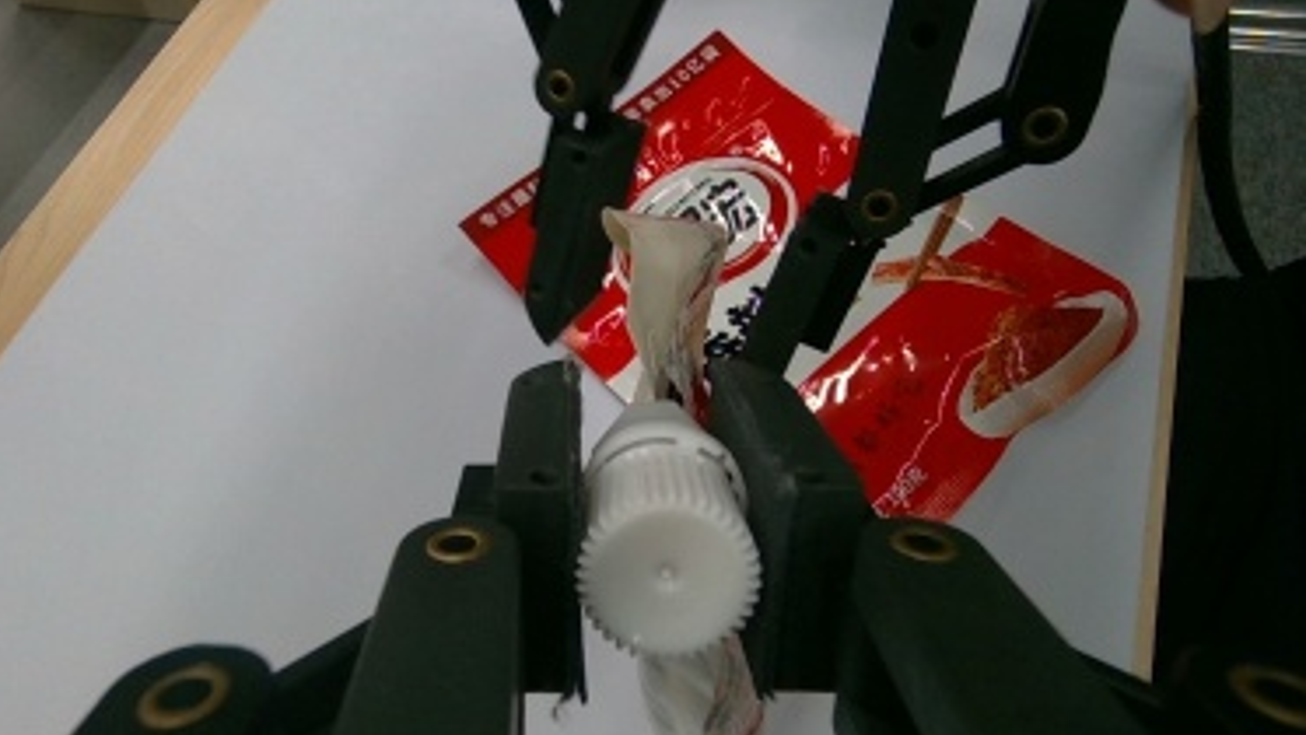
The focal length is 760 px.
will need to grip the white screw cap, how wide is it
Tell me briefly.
In reality, the white screw cap is 1.6 cm wide.
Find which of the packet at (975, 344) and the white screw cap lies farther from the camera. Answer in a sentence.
Given the packet at (975, 344) and the white screw cap, the farther one from the lens is the packet.
